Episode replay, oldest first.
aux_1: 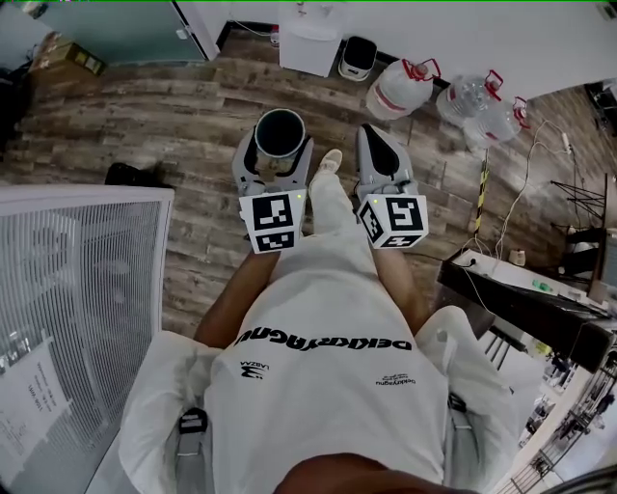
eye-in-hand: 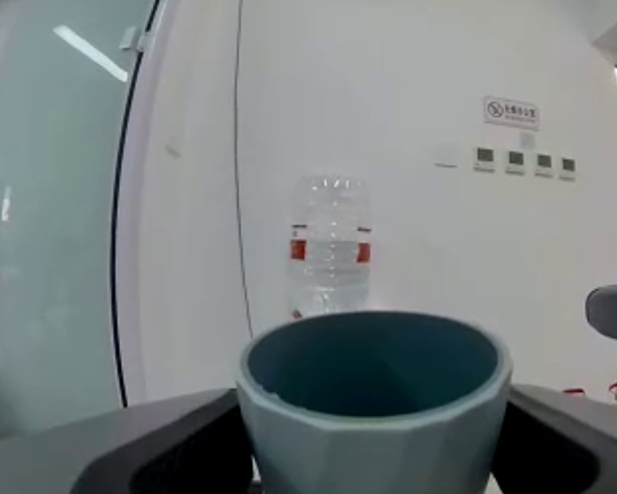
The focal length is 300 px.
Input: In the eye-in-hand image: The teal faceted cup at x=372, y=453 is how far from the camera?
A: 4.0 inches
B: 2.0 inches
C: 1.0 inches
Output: B
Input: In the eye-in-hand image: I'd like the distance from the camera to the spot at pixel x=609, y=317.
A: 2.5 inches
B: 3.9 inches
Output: B
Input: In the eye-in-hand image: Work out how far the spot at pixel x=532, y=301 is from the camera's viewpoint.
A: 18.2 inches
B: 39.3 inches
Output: B
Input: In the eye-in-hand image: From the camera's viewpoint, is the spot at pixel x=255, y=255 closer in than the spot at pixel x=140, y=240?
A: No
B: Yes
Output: A
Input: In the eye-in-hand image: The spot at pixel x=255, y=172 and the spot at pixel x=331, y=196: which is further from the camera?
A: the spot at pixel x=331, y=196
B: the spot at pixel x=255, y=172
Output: B
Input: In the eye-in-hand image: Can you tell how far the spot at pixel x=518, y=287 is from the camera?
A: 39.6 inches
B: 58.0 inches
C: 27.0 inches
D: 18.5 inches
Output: A
